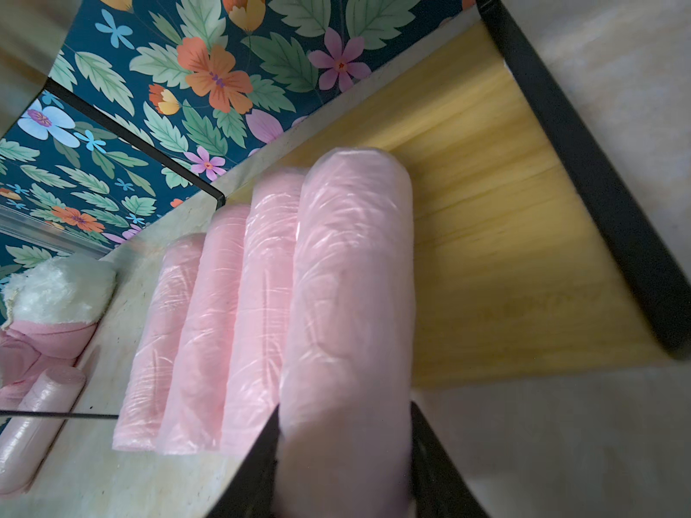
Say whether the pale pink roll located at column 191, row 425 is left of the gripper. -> yes
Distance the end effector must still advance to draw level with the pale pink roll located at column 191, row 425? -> ~2.1 centimetres
